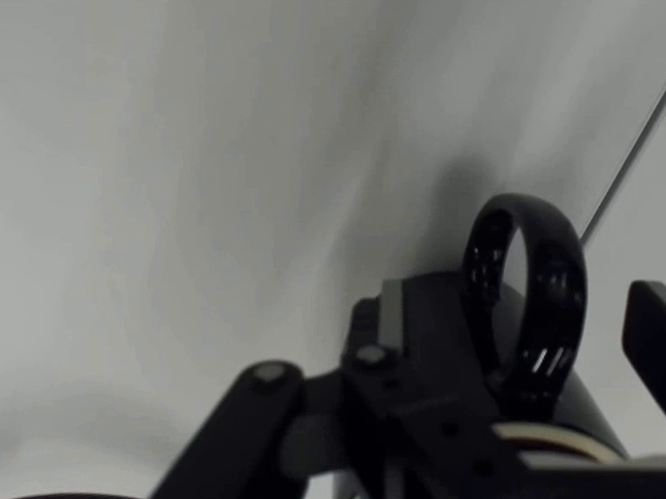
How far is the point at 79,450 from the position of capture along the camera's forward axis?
0.278 metres

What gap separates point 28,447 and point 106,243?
100 millimetres

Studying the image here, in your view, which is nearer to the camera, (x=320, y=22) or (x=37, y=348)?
(x=320, y=22)

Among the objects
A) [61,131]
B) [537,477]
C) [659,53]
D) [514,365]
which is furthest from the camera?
[61,131]

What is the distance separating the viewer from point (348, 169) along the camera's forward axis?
23.0 centimetres

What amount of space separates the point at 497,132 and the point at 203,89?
0.104 meters

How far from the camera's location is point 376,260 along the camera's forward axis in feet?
0.792

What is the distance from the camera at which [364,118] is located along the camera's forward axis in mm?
223

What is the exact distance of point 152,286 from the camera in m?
0.250

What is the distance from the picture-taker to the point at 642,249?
9.22 inches

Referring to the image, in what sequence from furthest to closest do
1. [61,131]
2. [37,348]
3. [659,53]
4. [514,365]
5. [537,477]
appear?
[37,348], [61,131], [659,53], [514,365], [537,477]

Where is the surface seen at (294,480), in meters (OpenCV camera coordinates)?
(-0.007, 0.042, 0.115)

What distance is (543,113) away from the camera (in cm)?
21.9

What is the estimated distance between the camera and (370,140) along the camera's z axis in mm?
226

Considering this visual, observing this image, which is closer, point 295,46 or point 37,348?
point 295,46

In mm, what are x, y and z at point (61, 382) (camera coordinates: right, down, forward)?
(-107, 53, 266)

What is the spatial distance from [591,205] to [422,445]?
0.551 feet

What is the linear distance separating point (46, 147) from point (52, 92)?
20 millimetres

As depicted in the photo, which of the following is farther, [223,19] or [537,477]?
[223,19]

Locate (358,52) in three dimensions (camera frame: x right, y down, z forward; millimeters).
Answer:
(9, -67, 216)

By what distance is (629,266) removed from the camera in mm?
237

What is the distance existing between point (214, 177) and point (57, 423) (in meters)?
0.126

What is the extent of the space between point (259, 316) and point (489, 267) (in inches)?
3.82
